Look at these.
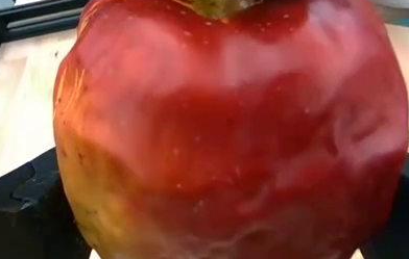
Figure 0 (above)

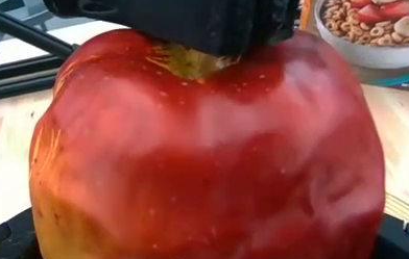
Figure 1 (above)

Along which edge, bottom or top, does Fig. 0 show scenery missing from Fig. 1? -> Bottom.
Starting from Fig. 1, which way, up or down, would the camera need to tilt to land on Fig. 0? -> Down.
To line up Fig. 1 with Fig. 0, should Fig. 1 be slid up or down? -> Up.
